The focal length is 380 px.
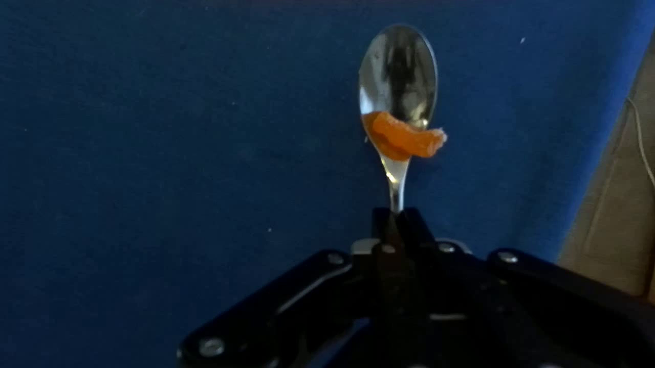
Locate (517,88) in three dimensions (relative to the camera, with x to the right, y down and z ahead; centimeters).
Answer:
(9.2, -4.9, 18.5)

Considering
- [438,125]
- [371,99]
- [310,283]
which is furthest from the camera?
[438,125]

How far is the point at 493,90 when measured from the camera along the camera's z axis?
7.29 inches

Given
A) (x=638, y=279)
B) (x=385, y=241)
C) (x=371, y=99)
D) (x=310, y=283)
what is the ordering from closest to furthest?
(x=310, y=283), (x=385, y=241), (x=371, y=99), (x=638, y=279)

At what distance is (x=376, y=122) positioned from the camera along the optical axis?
0.537 feet

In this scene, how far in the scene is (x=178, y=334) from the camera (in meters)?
0.20

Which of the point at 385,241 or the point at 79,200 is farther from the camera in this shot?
the point at 79,200

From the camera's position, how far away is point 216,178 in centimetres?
18.8

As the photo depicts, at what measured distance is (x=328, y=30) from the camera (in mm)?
181

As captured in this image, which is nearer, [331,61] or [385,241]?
[385,241]

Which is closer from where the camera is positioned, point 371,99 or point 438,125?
point 371,99

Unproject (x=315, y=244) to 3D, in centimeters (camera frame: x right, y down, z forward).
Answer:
(-0.8, 2.9, 19.2)

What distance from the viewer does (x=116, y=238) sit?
0.19 m

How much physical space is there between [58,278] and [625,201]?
57.96 inches

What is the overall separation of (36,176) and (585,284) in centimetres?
23.5

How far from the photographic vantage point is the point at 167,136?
0.19m

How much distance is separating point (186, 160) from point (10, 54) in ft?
0.32

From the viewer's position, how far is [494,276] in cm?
10.6

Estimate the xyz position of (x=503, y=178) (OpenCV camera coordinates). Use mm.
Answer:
(87, -4, 190)

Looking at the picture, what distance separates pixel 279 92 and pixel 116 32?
0.271 feet

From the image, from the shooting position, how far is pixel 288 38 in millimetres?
182

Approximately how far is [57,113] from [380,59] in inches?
6.22
